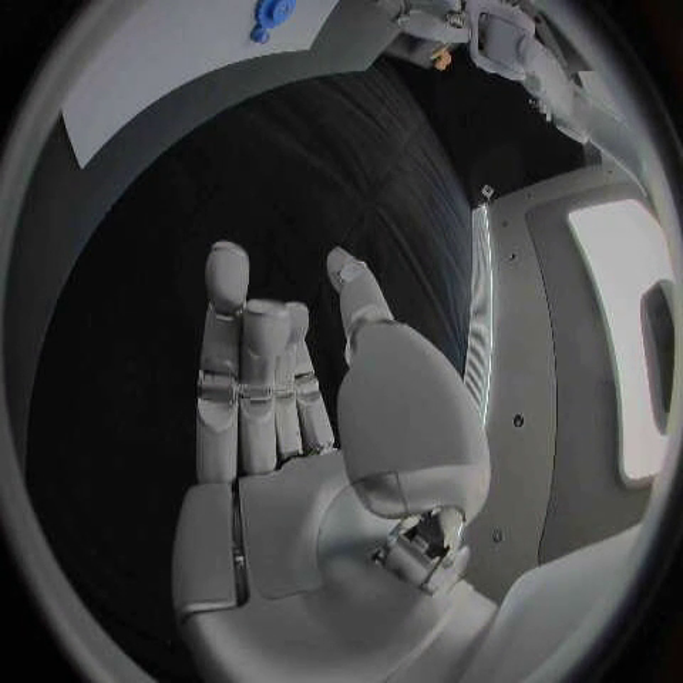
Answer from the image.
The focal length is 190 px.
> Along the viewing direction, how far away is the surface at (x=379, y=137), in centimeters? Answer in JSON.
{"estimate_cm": 102}
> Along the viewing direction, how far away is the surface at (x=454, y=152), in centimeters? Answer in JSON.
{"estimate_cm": 189}
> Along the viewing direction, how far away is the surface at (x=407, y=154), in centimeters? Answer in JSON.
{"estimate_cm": 122}
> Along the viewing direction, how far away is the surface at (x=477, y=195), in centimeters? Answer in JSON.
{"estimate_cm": 211}
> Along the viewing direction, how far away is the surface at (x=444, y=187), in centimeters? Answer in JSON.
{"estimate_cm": 162}
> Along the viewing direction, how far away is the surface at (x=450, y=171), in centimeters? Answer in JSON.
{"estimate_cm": 184}
